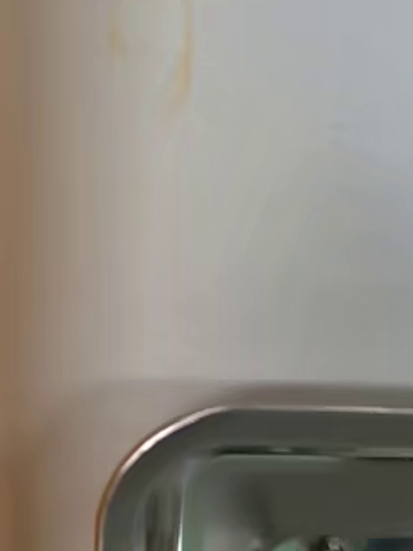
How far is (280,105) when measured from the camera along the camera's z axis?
7.96 inches

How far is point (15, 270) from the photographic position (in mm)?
201

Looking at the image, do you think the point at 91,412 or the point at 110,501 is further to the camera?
the point at 91,412

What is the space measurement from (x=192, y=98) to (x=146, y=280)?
0.169ft

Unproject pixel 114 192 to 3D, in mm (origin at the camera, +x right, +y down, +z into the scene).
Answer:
(-26, -23, 201)

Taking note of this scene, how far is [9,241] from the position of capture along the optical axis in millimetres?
199

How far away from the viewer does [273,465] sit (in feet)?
0.730

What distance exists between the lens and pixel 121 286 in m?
0.206

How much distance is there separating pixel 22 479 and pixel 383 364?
0.118 meters

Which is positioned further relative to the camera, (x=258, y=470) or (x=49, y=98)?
(x=258, y=470)

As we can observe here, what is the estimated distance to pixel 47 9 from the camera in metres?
0.189

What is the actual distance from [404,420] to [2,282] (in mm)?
118

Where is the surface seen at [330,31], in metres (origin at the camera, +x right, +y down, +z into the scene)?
(0.033, -0.064, 0.200)

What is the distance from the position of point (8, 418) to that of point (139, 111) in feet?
0.320

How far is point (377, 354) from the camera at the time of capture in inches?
8.71

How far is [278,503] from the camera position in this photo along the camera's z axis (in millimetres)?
225

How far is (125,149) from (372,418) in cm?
9.9

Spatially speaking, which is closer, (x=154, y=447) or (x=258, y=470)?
(x=154, y=447)

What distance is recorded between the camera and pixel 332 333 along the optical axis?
0.218 metres

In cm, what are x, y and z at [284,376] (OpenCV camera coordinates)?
(2.4, 3.1, 21.9)

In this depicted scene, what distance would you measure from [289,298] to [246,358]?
2.2 cm
